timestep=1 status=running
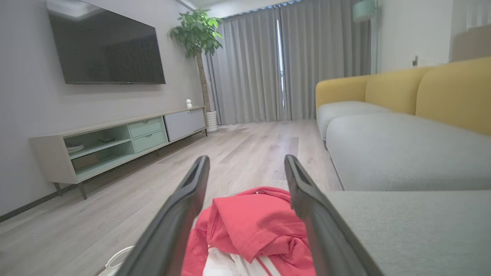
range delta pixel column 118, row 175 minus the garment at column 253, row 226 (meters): 1.56
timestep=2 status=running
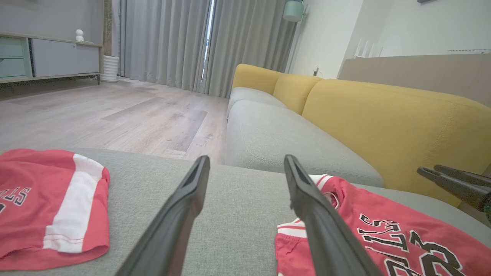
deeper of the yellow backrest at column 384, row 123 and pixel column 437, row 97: yellow backrest at column 384, row 123
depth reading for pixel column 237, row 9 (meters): 3.07
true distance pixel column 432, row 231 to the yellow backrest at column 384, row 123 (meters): 0.62
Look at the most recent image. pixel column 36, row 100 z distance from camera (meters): 1.46
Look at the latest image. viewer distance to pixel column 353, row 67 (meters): 1.57
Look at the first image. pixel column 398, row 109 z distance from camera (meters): 1.53
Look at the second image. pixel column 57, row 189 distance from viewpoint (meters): 0.23
